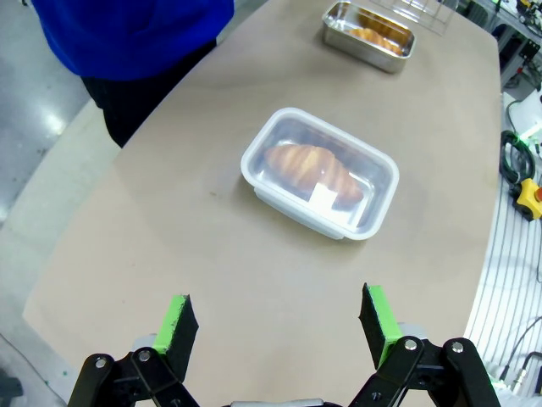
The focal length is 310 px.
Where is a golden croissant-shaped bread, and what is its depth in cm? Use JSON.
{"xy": [303, 165], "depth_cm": 40.6}
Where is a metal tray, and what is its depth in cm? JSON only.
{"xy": [345, 16], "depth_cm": 58.5}
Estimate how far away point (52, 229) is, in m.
1.286
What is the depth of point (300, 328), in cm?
36.7
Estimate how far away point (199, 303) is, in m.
0.370
